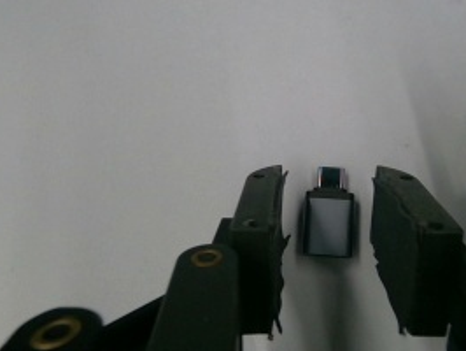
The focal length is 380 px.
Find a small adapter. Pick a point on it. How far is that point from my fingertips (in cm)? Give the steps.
Where the fingertips would meet: pixel (320, 190), depth ≈ 11.2 cm
Small adapter: pixel (330, 200), depth ≈ 11.0 cm
Ahead = object depth - fingertip depth = 11.0 - 11.2 = -0.2 cm
Right of the fingertips ≈ 0.3 cm
Down from the fingertips ≈ 0.3 cm
Straight-line distance = √(ahead² + right² + down²) = √((-0.2)² + 0.3² + 0.3²) = 0.5 cm
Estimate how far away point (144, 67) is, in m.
0.135
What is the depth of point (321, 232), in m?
0.108
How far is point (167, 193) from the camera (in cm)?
12.1
